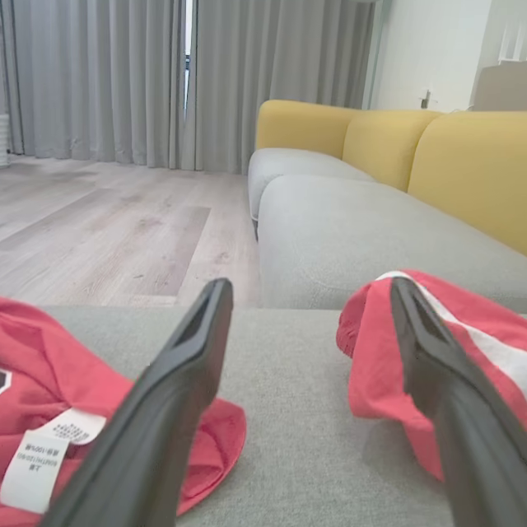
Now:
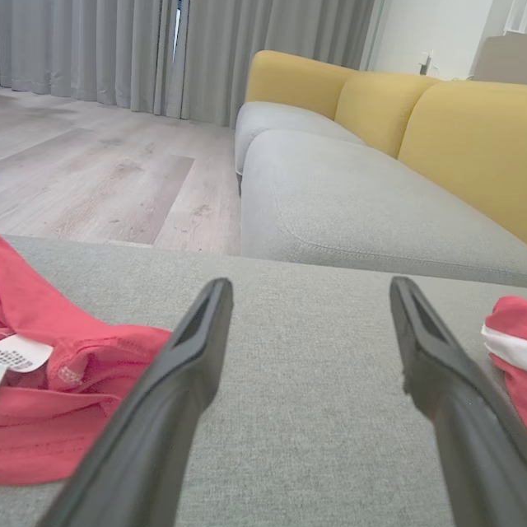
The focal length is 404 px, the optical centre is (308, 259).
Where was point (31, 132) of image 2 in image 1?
[56, 196]
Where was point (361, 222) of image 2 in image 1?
[377, 262]
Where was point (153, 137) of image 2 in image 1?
[170, 191]
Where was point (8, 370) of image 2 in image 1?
[70, 444]
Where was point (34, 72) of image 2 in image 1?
[55, 139]
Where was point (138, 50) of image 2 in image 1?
[152, 110]
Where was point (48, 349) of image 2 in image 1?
[101, 421]
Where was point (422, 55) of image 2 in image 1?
[422, 90]
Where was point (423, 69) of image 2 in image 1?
[424, 103]
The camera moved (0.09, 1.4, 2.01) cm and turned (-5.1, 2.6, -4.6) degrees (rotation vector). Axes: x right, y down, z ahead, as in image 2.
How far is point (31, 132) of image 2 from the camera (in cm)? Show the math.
Match in image 1: (56, 196)
Lens distortion: too large to triangulate
Depth by eye ~ 205.1 cm
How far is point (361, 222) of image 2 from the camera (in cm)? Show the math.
Match in image 1: (377, 262)
Lens distortion: small
Without the rotation = (377, 262) rotated by (5.1, -2.6, 4.6) degrees = (359, 231)
Parallax in y = 231 - 222 = 9 px, too small to triangulate
Depth by eye ~ 69.0 cm
